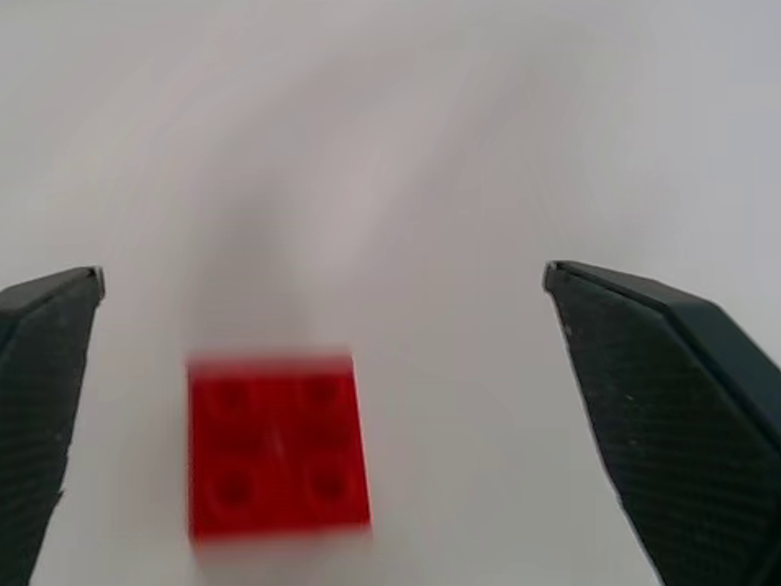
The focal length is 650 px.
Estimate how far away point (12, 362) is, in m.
0.070
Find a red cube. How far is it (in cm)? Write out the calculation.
Position in the image: (277, 449)
Edges: (189, 452), (361, 436)
Size in the image = sqrt((361 - 189)^2 + (452 - 436)^2) = 173 px
Physical size ≈ 3.1 cm
Distance = focal length * physical size / size in the image = 650 * 3.1 / 173 = 11.6 cm
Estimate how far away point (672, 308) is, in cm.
7.4
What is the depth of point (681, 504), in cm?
7.0
